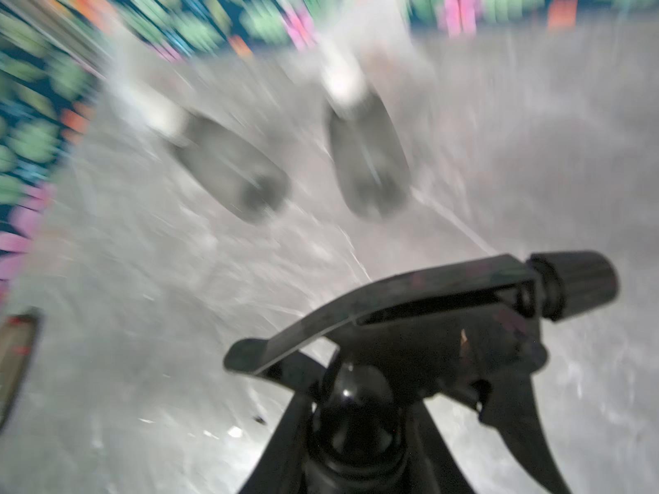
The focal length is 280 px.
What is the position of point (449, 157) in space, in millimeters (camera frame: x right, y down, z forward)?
(147, -102, 326)

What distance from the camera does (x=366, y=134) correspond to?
0.753 feet

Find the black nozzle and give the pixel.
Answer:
(443,307)

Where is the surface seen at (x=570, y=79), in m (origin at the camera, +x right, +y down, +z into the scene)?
(0.284, -0.184, 0.303)

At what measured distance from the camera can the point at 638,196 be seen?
255 mm

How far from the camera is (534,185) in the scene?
288mm

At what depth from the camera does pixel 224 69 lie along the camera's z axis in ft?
1.62

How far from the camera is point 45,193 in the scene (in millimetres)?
577

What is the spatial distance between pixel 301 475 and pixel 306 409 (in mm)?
15

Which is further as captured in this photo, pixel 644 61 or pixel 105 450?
pixel 105 450

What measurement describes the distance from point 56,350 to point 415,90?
2.053 ft

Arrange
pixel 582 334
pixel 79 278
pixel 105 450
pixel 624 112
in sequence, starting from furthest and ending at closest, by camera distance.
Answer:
pixel 79 278 → pixel 105 450 → pixel 624 112 → pixel 582 334

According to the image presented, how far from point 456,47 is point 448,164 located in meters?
0.17

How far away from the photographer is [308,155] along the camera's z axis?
390 millimetres

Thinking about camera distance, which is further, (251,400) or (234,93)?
(234,93)

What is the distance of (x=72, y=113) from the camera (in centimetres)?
60.2

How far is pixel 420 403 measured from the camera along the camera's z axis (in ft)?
0.27

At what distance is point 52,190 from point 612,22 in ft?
2.97
